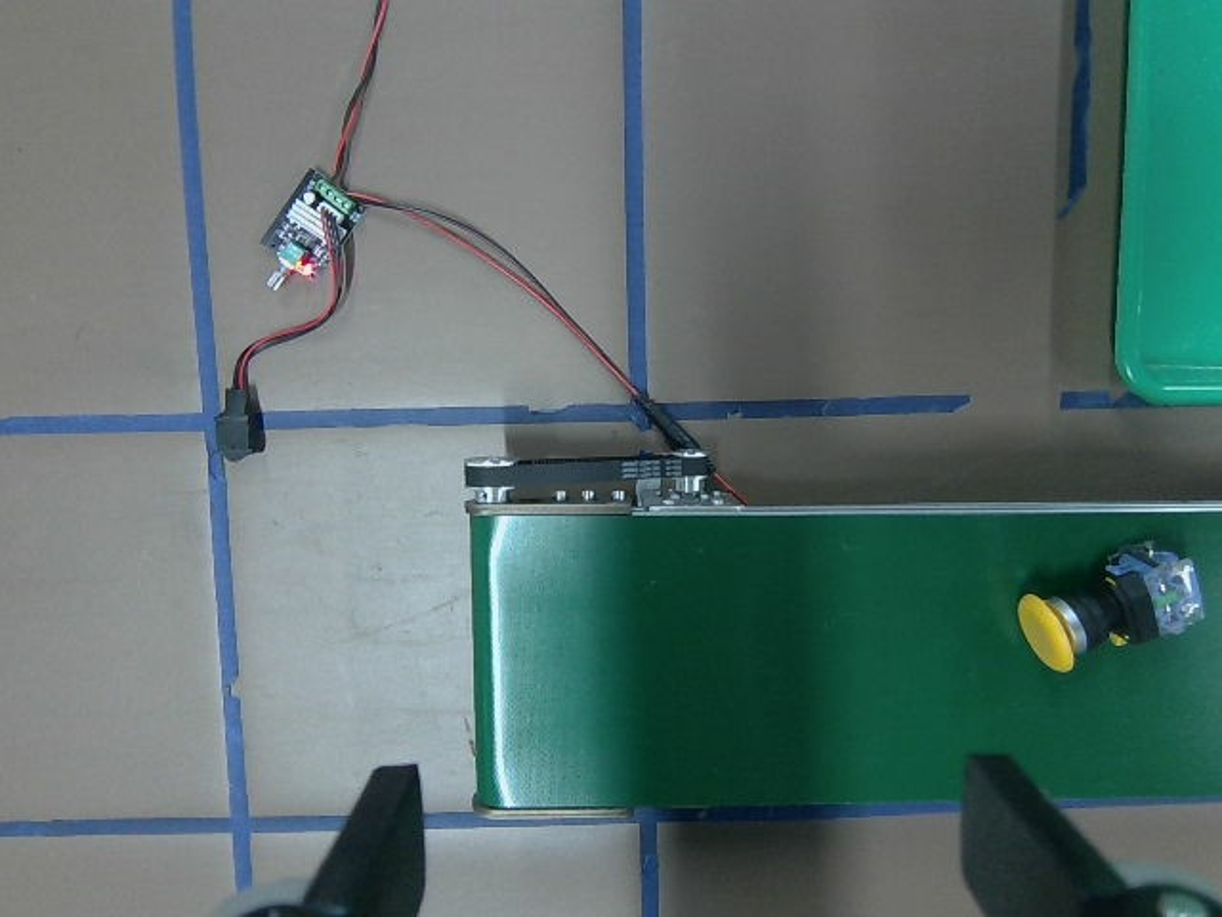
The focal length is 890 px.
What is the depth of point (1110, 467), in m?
0.51
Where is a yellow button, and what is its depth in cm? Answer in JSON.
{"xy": [1045, 631], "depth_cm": 43.0}
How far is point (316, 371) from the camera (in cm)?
49.6
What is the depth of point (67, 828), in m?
0.53
